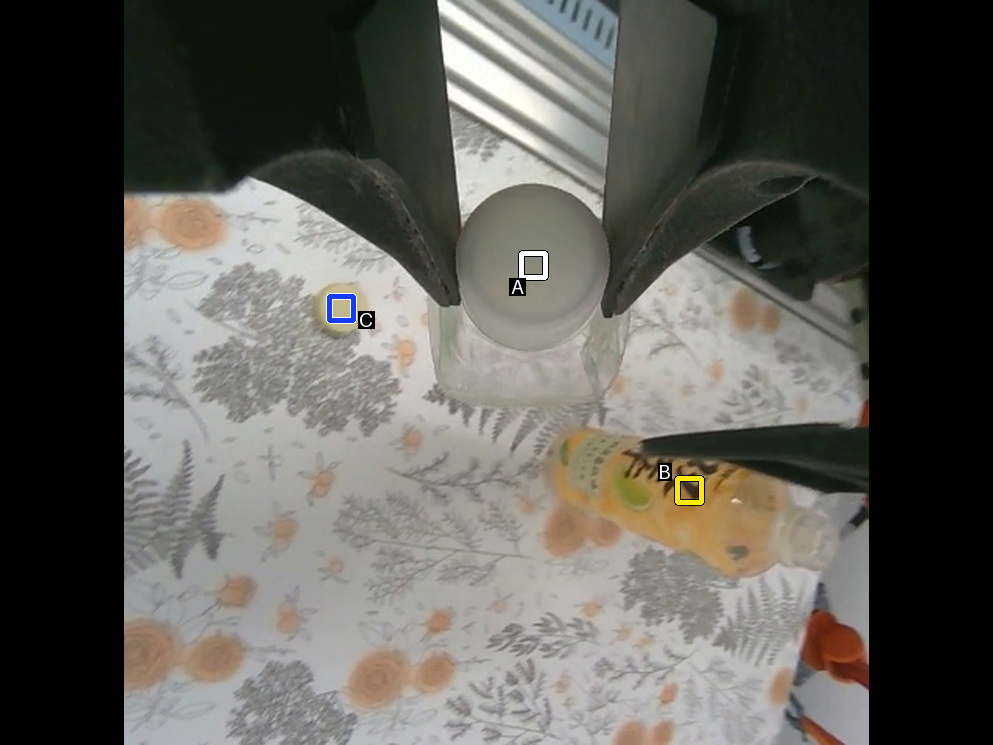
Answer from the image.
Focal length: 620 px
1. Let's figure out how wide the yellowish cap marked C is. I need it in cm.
Approx. 3.3 centimetres
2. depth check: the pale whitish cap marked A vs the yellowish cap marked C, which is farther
The yellowish cap
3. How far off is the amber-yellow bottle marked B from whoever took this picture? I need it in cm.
Approx. 34.7 centimetres
